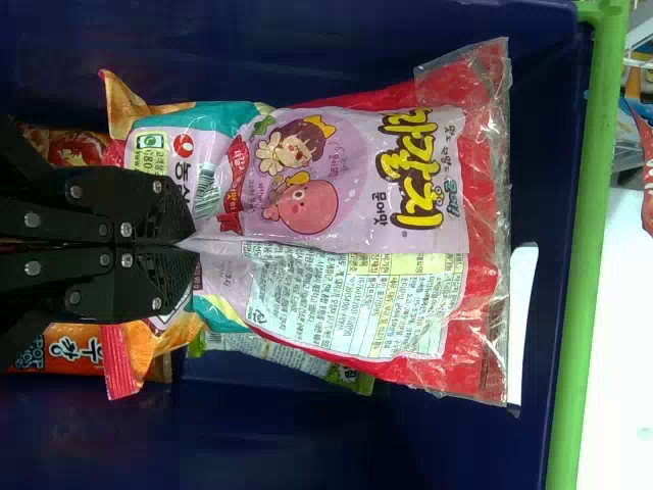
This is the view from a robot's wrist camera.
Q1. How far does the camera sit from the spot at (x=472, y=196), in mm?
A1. 145 millimeters.

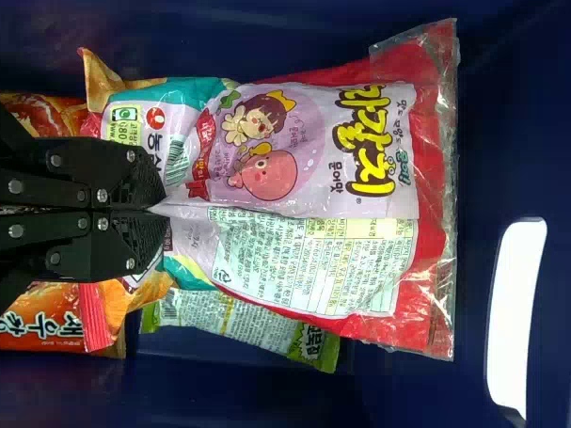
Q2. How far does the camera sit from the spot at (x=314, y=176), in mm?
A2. 154 millimeters.

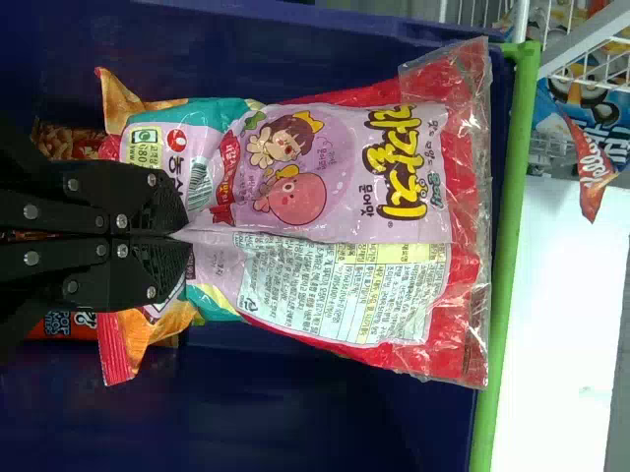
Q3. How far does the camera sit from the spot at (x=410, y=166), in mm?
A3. 132 millimeters.

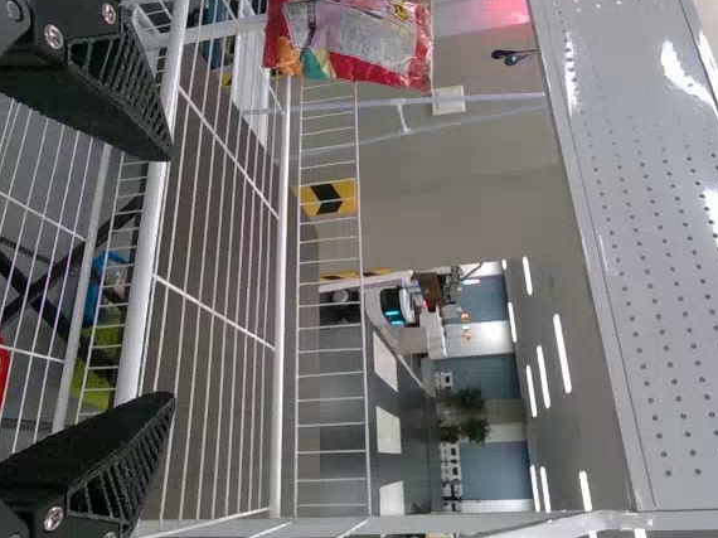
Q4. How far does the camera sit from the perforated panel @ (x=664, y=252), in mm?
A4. 511 millimeters.

